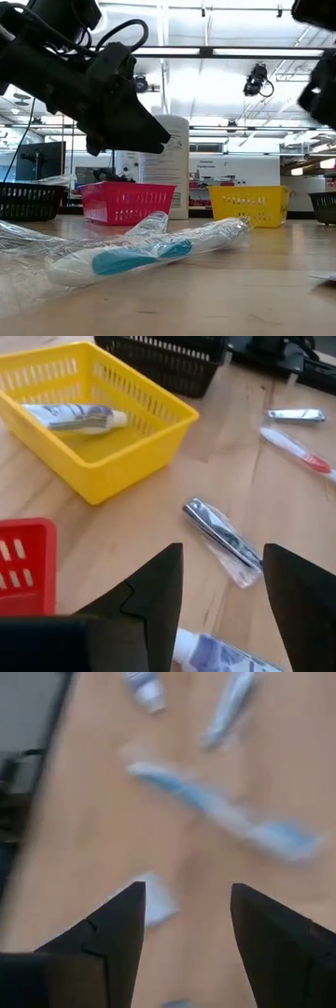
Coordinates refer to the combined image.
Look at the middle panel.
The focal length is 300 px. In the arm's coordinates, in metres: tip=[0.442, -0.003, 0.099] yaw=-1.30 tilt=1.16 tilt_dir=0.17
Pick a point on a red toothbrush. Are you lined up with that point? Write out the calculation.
Red toothbrush: at (326, 470)
Where the gripper would land if lowered vertically: (181, 646)
Error right in the image ≈ 0.146 m
Error up in the image ≈ 0.191 m
Image right, in the arm's axes = (cos(yaw), sin(yaw)) = (cos(-1.30), sin(-1.30)) = (0.267, -0.964)
Image up, in the arm's axes = (-sin(yaw), cos(yaw)) = (0.964, 0.267)
Move = error right × image right + error up × image up = 0.146 × (0.267, -0.964) + 0.191 × (0.964, 0.267) = (0.223, -0.090) m
Target = tip + move = (0.442, -0.003) + (0.223, -0.090) = (0.665, -0.093) m
Length of the move = √(0.223² + (-0.090)²) = 0.240 m
Lined up (within 0.02 m)? 0.240 ≥ 0.02, so no
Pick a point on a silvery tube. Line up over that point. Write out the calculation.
Silvery tube: at (221, 530)
Where the gripper would land if lowered vertically: (181, 646)
Error right in the image ≈ 0.028 m
Error up in the image ≈ 0.091 m
Image right, in the arm's axes = (cos(yaw), sin(yaw)) = (cos(-1.30), sin(-1.30)) = (0.267, -0.964)
Image up, in the arm's axes = (-sin(yaw), cos(yaw)) = (0.964, 0.267)
Move = error right × image right + error up × image up = 0.028 × (0.267, -0.964) + 0.091 × (0.964, 0.267) = (0.095, -0.003) m
Target = tip + move = (0.442, -0.003) + (0.095, -0.003) = (0.537, -0.006) m
Length of the move = √(0.095² + (-0.003)²) = 0.095 m
Lined up to begin with (within 0.02 m)? 0.095 ≥ 0.02, so no
